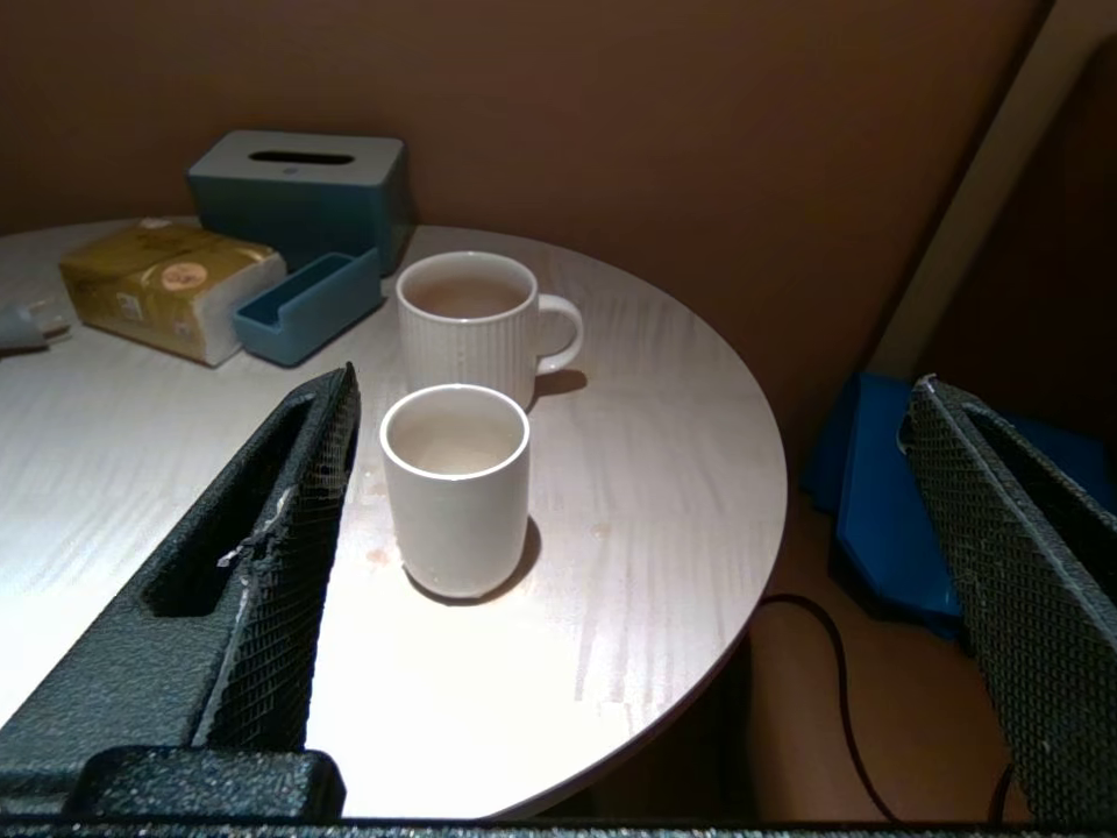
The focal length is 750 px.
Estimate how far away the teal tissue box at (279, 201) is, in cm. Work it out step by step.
Real span ≈ 18.5 cm
Edge pixels: (193, 197), (412, 208)
Span in pixels = √((412 - 193)² + (208 - 197)²) = 219 px
Distance = focal length · real span / span in pixels = 750 · 18.5 / 219 = 63.4 cm
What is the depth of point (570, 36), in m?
0.671
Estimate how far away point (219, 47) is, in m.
0.667
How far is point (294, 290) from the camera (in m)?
0.619
